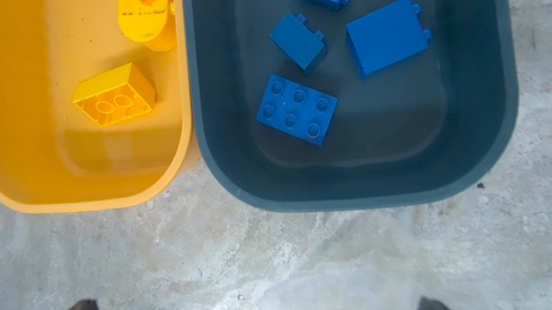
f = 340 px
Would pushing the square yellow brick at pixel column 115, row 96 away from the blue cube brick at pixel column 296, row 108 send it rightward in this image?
No
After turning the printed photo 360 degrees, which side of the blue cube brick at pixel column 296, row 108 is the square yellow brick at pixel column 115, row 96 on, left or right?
Left
